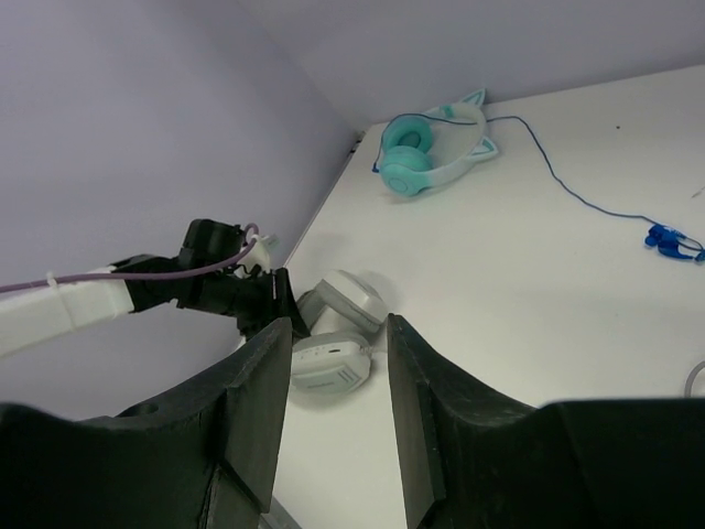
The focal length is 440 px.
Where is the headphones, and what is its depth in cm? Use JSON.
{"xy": [332, 363], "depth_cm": 54.3}
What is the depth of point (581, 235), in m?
0.489
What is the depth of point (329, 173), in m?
1.011
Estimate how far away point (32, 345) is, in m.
0.446
